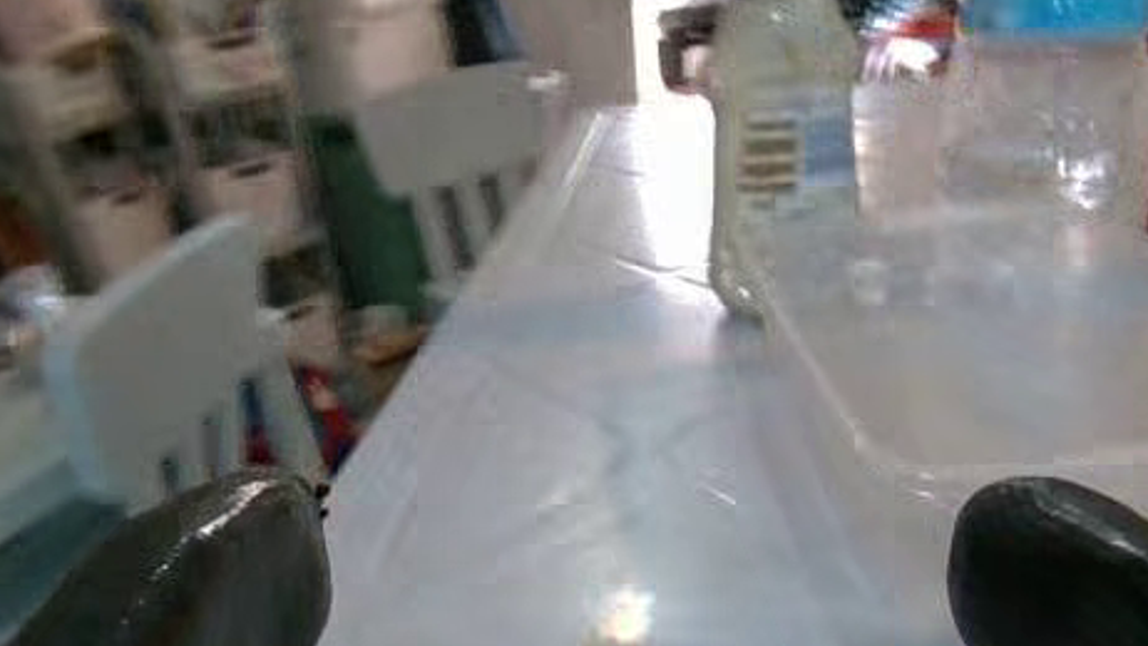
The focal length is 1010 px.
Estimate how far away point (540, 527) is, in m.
0.29
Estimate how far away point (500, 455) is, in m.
0.33
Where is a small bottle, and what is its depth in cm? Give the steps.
Position in the image: (788, 55)
Endpoints: (711, 97), (850, 102)
Size in pixels = √((850 − 711)² + (102 − 97)²) = 139 px
Real size ≈ 5.0 cm
Distance from the camera = focal length × real size / size in pixels = 1010 × 5.0 / 139 = 36.3 cm
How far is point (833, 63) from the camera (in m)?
0.36
